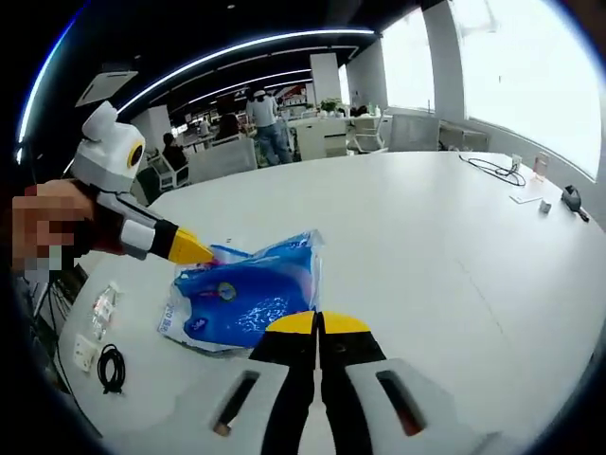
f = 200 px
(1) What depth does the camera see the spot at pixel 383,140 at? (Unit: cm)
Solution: About 262.4 centimetres.
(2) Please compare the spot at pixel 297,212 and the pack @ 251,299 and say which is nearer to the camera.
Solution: The pack @ 251,299.
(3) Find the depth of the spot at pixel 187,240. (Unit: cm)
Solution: About 15.4 centimetres.
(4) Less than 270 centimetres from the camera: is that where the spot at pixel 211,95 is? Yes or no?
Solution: No.
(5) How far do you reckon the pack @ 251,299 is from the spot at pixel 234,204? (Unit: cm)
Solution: About 55.7 centimetres.
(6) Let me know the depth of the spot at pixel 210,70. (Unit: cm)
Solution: About 361.0 centimetres.
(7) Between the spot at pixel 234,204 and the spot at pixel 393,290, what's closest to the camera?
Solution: The spot at pixel 393,290.
